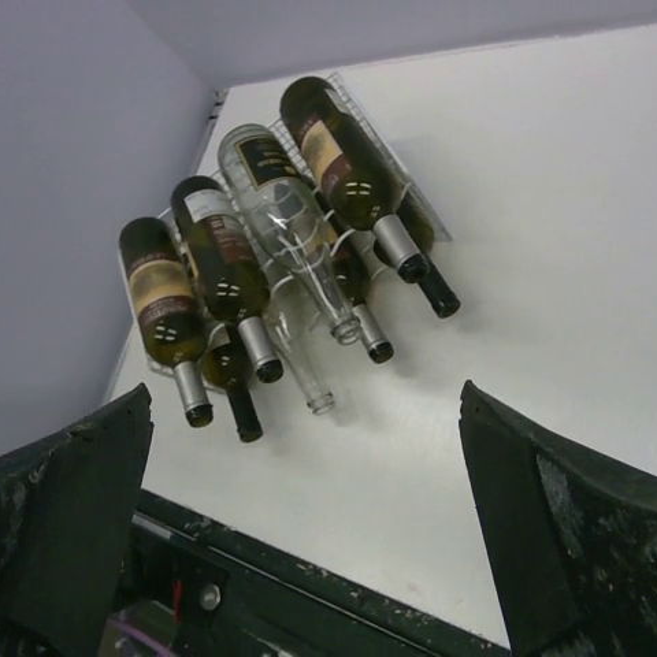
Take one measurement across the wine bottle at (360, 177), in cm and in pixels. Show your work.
Physical size ≈ 7.2 cm
Endpoints: (327, 201), (385, 161)
Size in pixels = √((385 − 327)² + (201 − 161)²) = 70 px
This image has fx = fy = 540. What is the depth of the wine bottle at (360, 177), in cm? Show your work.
Depth = focal length × physical size ÷ size in pixels = 540 × 7.2 ÷ 70 = 55.5 cm
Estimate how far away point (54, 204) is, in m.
0.807
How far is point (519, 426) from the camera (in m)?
0.113
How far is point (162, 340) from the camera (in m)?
0.601
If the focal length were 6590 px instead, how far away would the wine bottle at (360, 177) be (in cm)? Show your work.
Depth = focal length × physical size ÷ size in pixels = 6590 × 7.2 ÷ 70 = 677.8 cm
